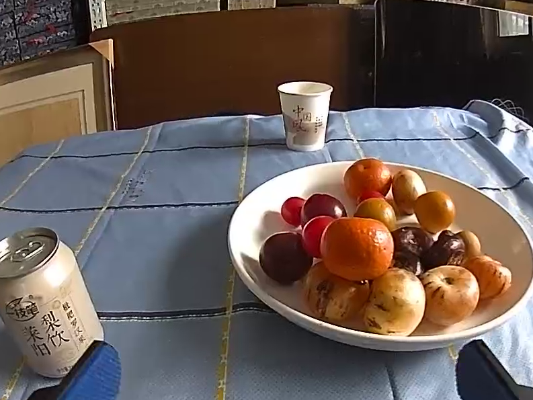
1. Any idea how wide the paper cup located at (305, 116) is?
For the paper cup located at (305, 116), the width is 6.2 cm.
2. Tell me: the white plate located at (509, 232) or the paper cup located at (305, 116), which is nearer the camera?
From the camera's viewpoint, the closer of the white plate located at (509, 232) and the paper cup located at (305, 116) is the white plate.
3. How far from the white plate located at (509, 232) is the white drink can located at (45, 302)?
Between the white drink can located at (45, 302) and the white plate located at (509, 232), the distance is 36.8 cm.
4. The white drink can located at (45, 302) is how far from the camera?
From the lens, the white drink can located at (45, 302) is about 21.3 cm away.
